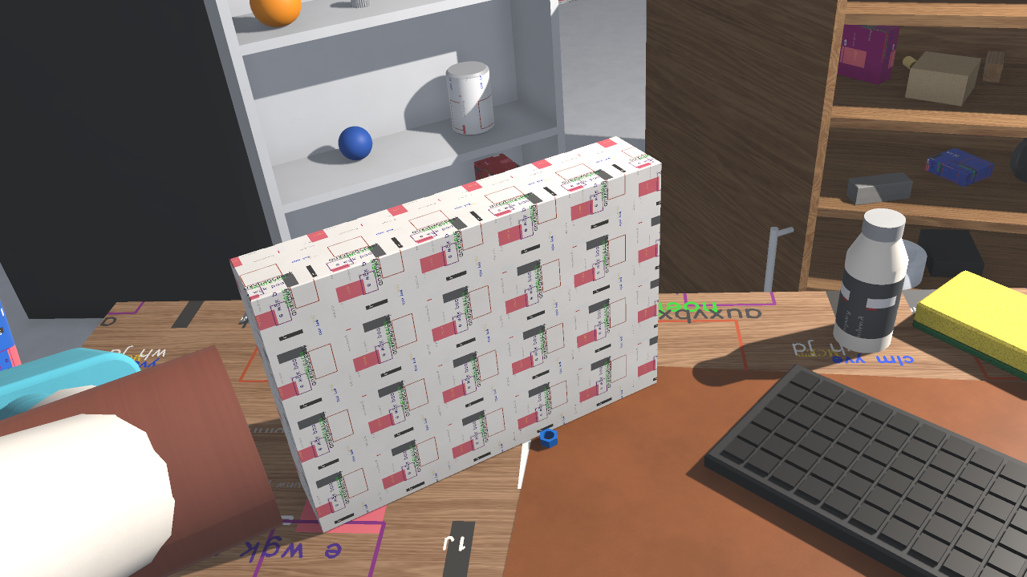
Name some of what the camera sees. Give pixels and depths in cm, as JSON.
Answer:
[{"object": "box", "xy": [458, 323], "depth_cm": 55.9}, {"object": "bottle", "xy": [872, 283], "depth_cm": 66.3}]

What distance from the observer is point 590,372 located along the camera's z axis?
645mm

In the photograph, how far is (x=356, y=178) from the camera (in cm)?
137.6

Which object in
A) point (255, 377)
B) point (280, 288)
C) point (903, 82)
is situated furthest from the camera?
point (903, 82)

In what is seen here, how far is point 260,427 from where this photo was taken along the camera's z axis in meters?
0.686

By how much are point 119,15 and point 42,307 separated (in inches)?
31.81

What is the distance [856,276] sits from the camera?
67.0 centimetres

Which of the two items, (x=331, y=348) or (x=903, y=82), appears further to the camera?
(x=903, y=82)

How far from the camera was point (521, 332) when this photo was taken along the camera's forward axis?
0.590 m

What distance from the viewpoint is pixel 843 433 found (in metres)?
0.610

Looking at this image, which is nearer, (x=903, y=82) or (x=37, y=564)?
(x=37, y=564)

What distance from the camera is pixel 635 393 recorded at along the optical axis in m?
0.682

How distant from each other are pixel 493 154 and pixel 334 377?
114.4cm

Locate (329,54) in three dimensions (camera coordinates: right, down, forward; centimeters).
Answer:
(-30.3, -38.6, 139.1)

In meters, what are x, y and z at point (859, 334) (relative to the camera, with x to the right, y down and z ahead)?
(0.284, 0.038, 0.693)

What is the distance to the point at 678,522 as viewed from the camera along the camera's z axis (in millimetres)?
573

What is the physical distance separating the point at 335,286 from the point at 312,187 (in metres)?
0.905

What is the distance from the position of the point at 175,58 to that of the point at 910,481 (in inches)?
59.95
